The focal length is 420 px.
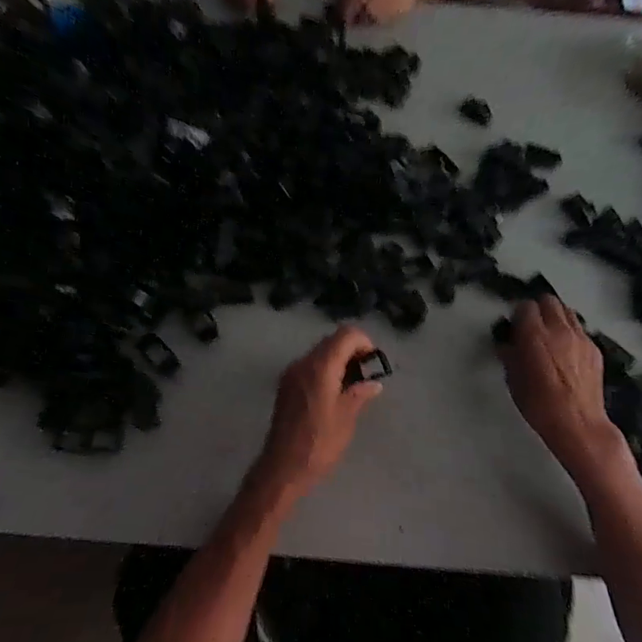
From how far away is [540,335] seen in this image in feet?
1.114

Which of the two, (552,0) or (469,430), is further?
(552,0)

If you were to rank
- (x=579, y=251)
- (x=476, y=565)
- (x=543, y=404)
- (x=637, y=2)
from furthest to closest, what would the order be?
(x=637, y=2)
(x=579, y=251)
(x=476, y=565)
(x=543, y=404)

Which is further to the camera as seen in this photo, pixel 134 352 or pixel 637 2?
pixel 637 2

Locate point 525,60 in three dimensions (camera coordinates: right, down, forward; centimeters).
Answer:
(30.1, -38.2, 61.2)

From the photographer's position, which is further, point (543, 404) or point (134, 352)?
point (134, 352)

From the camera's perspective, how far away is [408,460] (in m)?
0.410

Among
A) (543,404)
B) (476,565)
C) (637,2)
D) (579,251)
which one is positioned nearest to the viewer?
(543,404)

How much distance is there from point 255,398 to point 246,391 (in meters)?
0.012

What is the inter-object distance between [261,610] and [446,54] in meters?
0.805

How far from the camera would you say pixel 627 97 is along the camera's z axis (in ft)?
1.906

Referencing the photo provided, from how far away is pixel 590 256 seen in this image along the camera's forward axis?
469 mm

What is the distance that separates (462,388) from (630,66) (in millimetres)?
549

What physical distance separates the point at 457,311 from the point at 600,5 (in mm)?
1468

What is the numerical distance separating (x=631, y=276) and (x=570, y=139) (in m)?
0.219

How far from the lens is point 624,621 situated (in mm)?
313

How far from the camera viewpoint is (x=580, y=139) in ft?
1.824

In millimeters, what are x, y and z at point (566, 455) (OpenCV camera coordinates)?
(192, 106, 327)

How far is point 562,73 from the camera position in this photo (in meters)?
0.600

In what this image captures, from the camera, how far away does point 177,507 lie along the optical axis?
0.372m

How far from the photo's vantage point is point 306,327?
0.427 metres

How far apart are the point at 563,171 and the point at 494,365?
0.285 m

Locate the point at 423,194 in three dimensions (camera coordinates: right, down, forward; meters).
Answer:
(0.118, -0.145, 0.479)
